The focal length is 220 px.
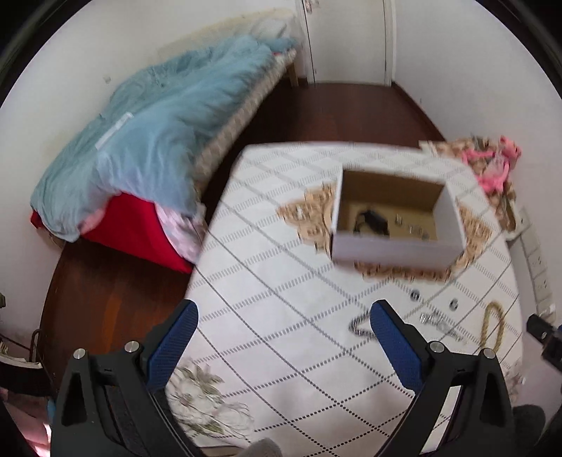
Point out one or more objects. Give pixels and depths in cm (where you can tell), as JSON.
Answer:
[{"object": "dark beaded chain", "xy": [358, 325]}, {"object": "open cardboard box", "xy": [397, 248], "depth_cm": 23.6}, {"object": "desk", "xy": [267, 281], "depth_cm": 29.5}, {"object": "rumpled light-blue quilt", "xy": [158, 115], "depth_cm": 37.4}, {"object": "bed", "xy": [147, 147], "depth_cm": 35.2}]

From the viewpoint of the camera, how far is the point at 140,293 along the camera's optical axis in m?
0.80

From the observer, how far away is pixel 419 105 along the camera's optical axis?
1.23 meters

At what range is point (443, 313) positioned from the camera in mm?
222

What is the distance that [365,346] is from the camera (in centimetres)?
22.6

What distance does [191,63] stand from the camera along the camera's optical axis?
1195 millimetres

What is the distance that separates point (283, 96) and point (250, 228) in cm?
193.8

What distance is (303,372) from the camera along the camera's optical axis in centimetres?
22.1

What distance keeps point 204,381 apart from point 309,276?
0.20m

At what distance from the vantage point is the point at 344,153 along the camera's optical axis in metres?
0.42

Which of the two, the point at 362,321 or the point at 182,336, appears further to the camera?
the point at 362,321

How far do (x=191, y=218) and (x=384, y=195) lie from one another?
1.310 feet

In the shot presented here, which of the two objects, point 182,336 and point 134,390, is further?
point 182,336

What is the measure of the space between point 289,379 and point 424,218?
318 millimetres

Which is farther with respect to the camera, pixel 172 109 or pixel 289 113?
pixel 289 113

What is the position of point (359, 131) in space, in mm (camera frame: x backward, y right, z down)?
(-1232, 504, -707)

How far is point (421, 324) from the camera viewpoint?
0.731 ft

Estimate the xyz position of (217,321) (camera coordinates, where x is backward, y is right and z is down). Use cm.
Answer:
(-27.2, -8.9, 11.4)
